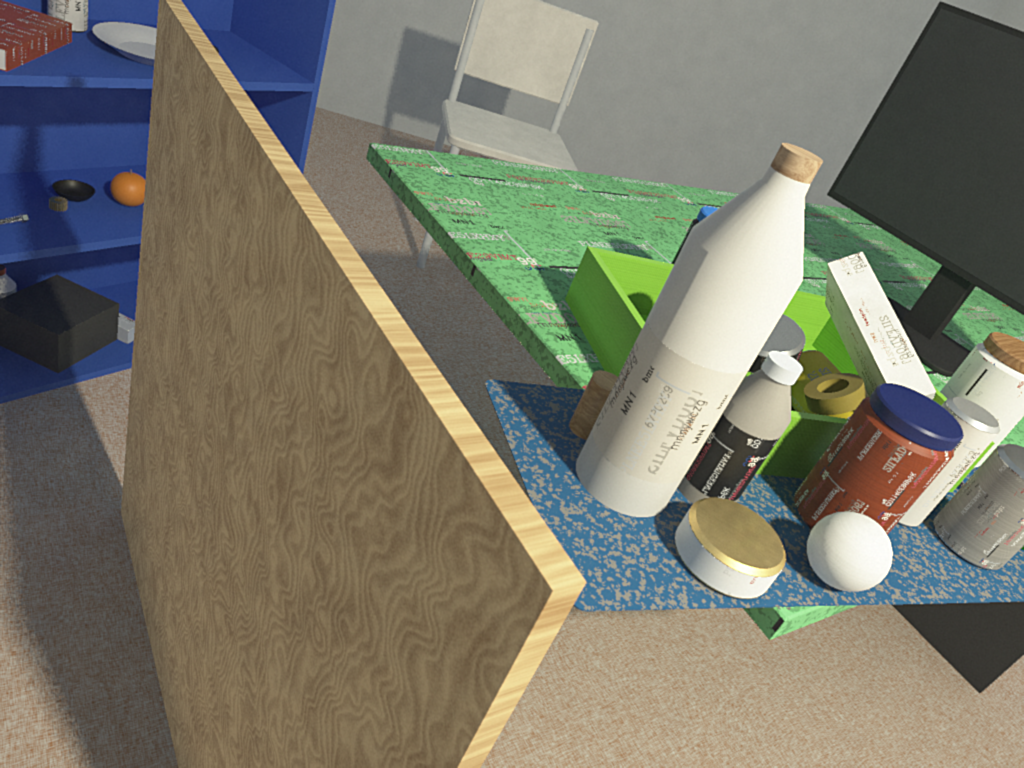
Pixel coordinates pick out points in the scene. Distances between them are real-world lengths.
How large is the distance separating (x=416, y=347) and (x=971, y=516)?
23.59 inches

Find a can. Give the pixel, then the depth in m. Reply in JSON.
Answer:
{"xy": [729, 548], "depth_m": 0.603}

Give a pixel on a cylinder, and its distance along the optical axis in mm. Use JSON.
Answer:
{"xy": [592, 403], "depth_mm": 702}

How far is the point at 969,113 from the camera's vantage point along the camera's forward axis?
3.889 feet

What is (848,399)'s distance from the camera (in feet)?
2.581

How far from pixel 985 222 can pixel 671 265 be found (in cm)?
58.2

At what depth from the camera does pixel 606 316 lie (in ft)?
2.792

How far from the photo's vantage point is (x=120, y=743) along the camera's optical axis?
43.17 inches

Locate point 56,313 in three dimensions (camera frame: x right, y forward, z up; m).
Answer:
(-0.959, 1.618, 0.148)

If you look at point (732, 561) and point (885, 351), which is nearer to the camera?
point (732, 561)

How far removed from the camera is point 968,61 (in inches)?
46.49

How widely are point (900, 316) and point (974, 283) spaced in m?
0.138

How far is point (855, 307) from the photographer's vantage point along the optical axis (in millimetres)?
821

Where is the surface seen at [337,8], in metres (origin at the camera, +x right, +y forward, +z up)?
(-0.758, 3.339, 1.631)

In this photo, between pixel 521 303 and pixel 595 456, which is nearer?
pixel 595 456

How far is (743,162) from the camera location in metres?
3.985

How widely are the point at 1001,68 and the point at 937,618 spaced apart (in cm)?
129.1

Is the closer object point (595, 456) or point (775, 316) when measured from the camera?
point (775, 316)

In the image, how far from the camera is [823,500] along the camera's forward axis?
2.315ft
